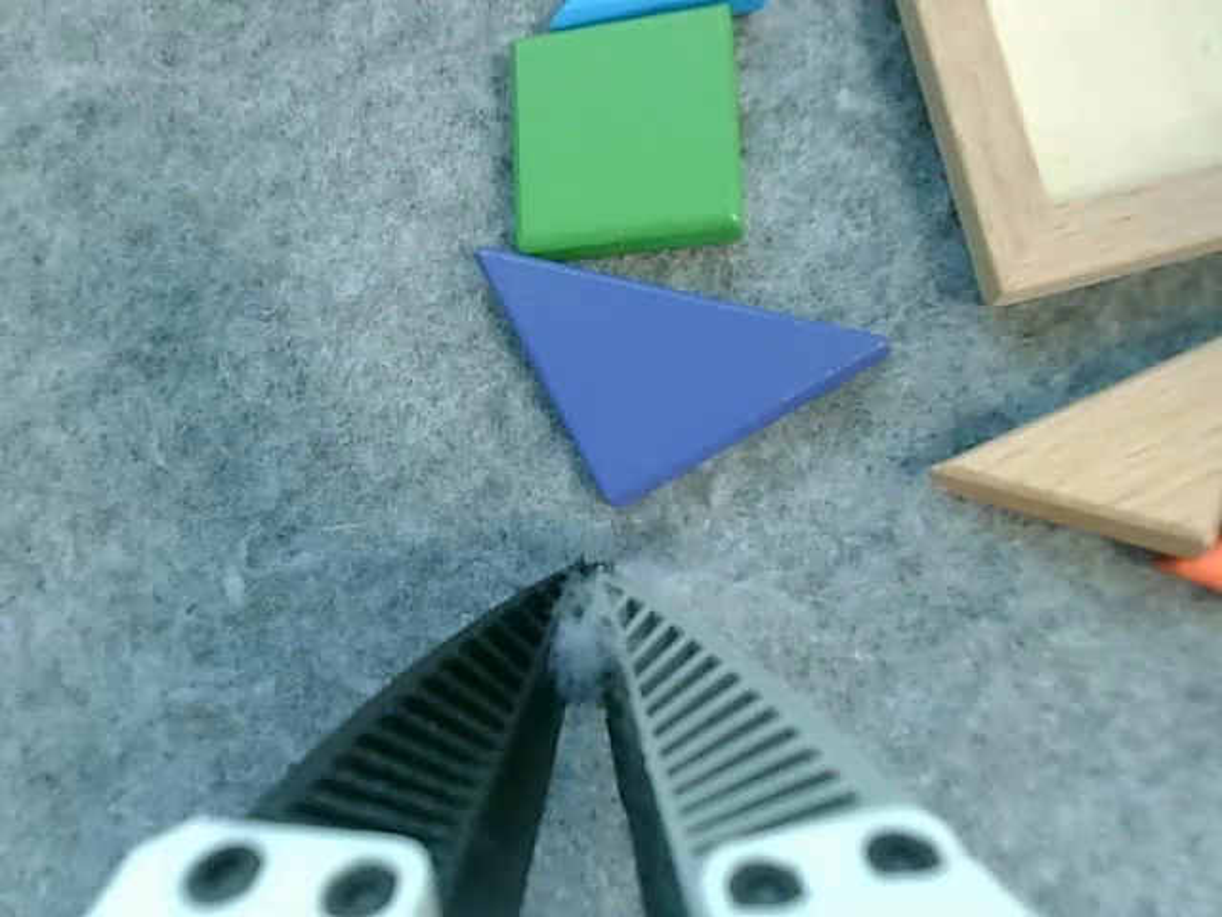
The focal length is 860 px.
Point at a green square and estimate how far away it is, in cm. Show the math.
Location: (627, 128)
Edges: (515, 143), (737, 122)
Size in pixels = √((737 − 515)² + (143 − 122)²) = 223 px
Real size ≈ 3.4 cm
Depth = focal length × real size / size in pixels = 860 × 3.4 / 223 = 13.1 cm
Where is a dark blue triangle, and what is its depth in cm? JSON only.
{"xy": [678, 373], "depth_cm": 12.6}
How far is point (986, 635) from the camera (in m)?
0.123
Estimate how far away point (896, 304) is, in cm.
12.9
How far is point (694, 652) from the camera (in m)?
0.104
